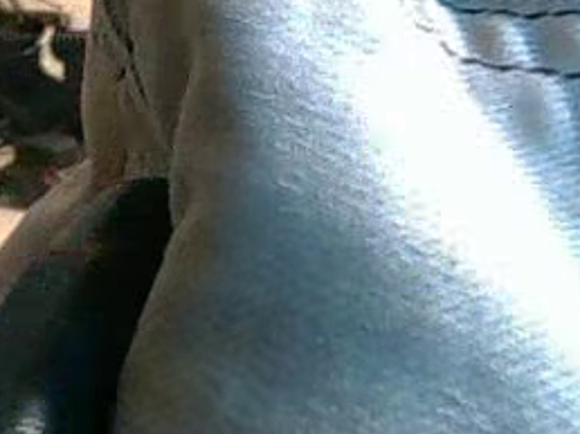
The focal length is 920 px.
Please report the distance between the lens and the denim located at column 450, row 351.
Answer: Around 6.3 cm.
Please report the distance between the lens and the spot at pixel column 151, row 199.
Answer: Around 8.3 cm.
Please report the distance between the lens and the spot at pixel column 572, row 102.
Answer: Around 7.5 cm.
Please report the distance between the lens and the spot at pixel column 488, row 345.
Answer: Around 6.3 cm.
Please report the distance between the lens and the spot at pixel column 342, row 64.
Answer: Around 6.9 cm.
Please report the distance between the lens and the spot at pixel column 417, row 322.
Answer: Around 6.3 cm.
